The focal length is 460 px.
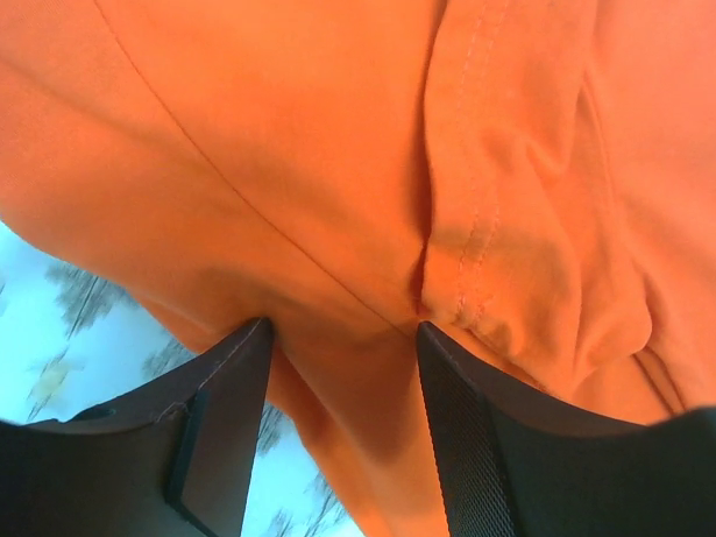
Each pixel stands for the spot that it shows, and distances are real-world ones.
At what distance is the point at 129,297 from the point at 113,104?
5.8 cm

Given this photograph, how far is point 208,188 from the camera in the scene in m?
0.134

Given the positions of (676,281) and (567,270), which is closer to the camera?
(567,270)

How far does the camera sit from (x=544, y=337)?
0.524 ft

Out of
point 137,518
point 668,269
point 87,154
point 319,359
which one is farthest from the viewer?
point 668,269

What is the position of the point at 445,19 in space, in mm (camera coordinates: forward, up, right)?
(143, 78, 27)

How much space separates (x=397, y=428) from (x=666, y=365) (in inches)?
4.43

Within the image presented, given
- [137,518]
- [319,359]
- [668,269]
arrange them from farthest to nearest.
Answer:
[668,269], [319,359], [137,518]

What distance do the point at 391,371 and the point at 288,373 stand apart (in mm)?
35

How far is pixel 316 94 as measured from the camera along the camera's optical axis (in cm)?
13.7

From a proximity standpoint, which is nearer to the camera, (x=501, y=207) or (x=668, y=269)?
(x=501, y=207)

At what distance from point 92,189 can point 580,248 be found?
0.159 m

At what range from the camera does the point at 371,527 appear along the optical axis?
16.5 cm

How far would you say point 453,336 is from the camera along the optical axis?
157mm

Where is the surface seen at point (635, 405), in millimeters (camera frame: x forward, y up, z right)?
(185, -55, 112)

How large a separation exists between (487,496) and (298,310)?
84mm

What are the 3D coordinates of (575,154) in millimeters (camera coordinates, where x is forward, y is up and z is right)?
(161, 40, 76)

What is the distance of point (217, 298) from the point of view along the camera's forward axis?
138 millimetres

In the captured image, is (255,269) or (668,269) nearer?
(255,269)

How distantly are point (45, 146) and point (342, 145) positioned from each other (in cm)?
8.3

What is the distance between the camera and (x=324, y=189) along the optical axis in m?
0.139

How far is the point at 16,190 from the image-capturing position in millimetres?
121

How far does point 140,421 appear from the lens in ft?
0.221
